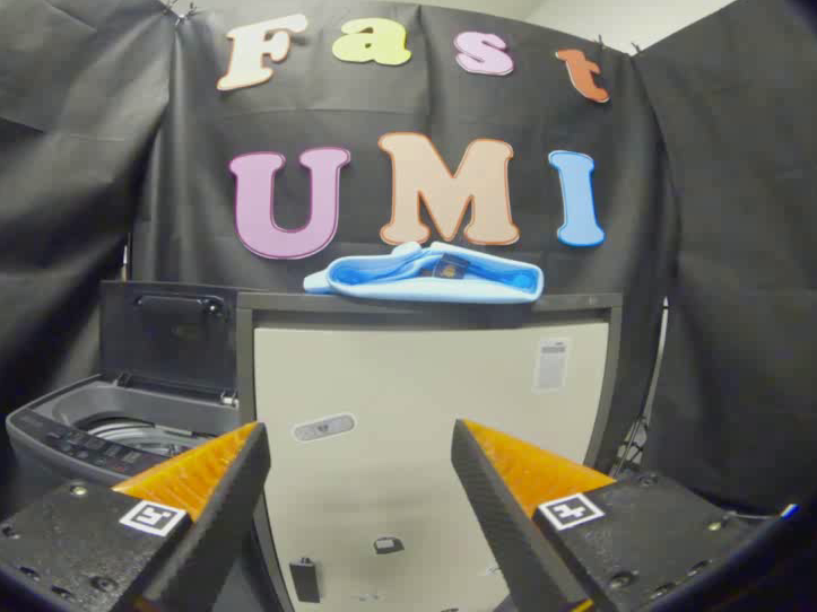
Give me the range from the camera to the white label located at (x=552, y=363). 33.2 cm.
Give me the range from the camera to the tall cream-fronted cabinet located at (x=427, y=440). 32.0 cm.
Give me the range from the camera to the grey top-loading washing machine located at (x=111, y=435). 50.9 cm.
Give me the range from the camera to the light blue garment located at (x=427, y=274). 32.7 cm.
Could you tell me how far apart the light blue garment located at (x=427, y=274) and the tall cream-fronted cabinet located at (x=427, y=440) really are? 18.3 cm.
